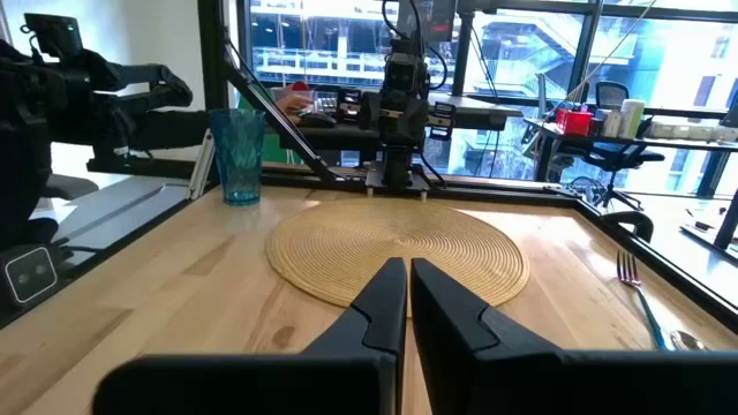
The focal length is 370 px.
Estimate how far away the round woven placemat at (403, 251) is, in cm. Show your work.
Actual size ≈ 36.2 cm
Opposite edges: (266, 253), (520, 251)
Size in the image = √((520 - 266)² + (253 - 251)²) = 254 px
Depth = focal length · actual size / size in the image = 370 · 36.2 / 254 = 52.7 cm
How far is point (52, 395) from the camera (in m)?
0.270
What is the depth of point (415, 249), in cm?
53.3
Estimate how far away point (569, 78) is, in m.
3.328
